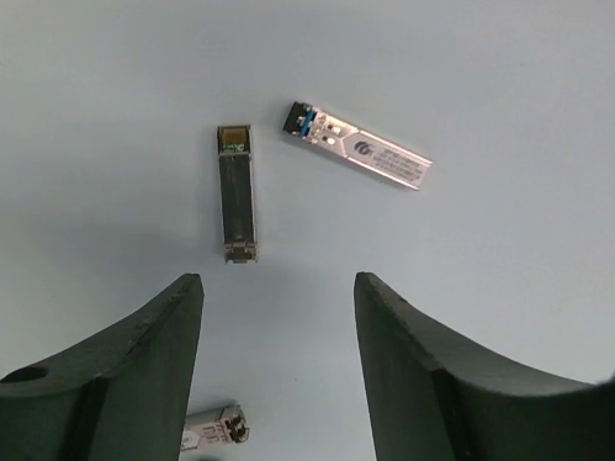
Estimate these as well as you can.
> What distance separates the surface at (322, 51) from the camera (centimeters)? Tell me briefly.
Around 18.7 centimetres.
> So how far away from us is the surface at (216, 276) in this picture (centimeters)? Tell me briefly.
Around 20.4 centimetres.
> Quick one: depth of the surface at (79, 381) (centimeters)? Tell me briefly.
Maybe 7.0 centimetres.
